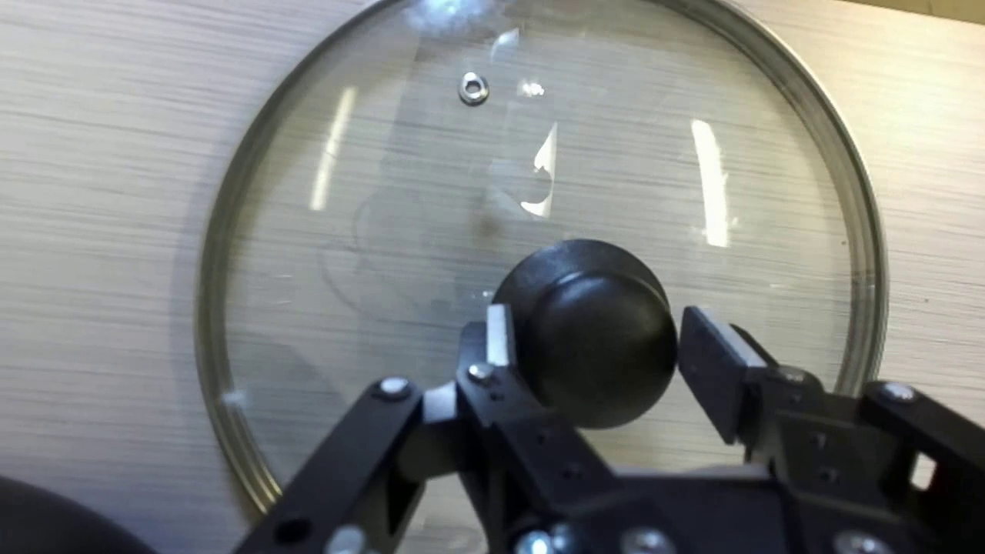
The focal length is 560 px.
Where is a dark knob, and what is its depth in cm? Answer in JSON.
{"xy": [596, 354], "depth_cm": 16.1}
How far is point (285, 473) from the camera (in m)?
0.203
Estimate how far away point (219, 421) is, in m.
0.195
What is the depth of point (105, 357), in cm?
19.2
